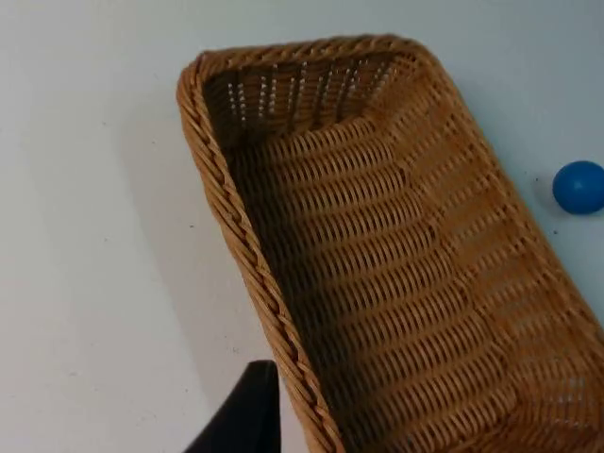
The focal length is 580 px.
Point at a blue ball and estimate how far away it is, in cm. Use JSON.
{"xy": [579, 179], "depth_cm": 45.5}
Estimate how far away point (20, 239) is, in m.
0.328
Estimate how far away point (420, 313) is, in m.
0.382
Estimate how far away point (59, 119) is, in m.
0.374
